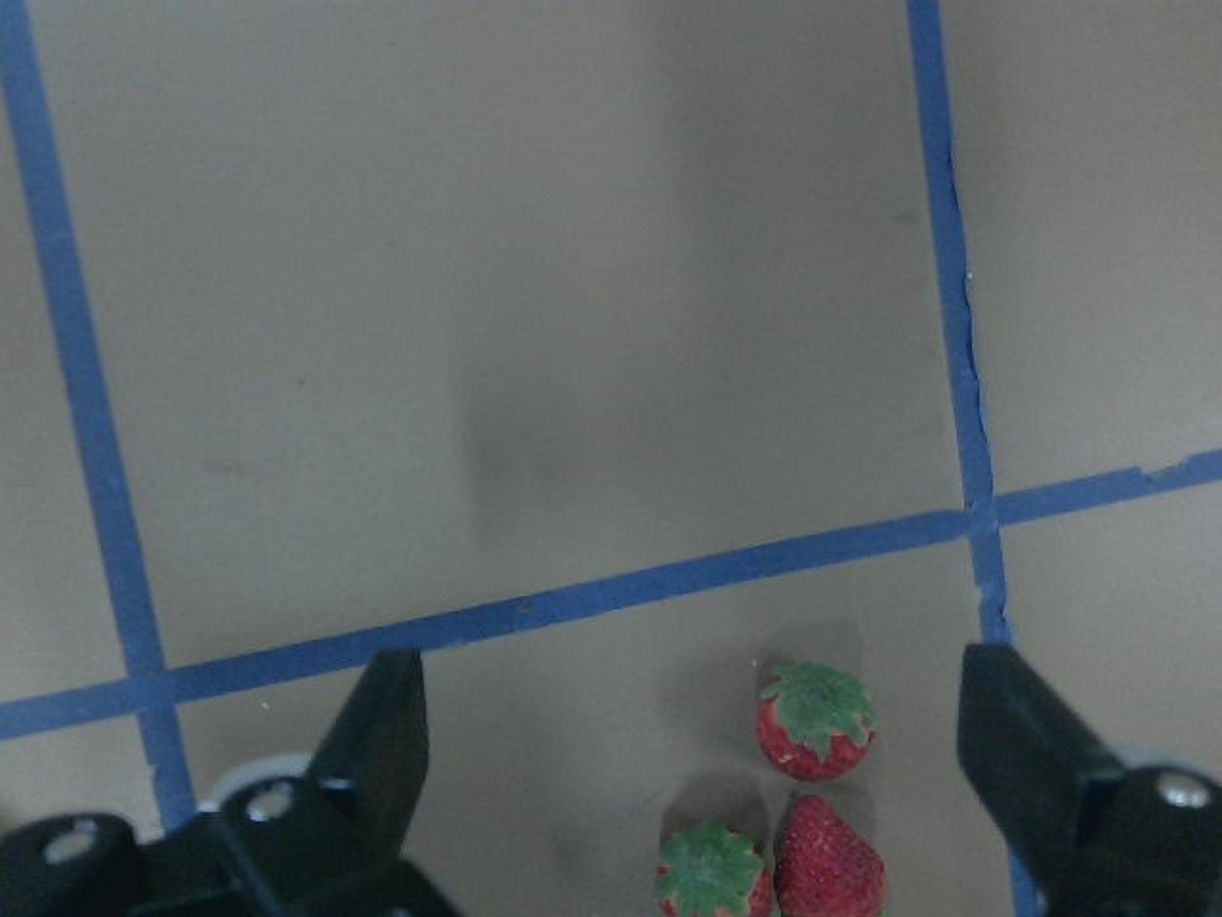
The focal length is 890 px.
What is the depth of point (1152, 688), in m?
0.281
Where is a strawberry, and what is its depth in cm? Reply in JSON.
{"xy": [816, 711], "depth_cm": 23.8}
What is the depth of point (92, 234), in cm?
22.5
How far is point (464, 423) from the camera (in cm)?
24.2
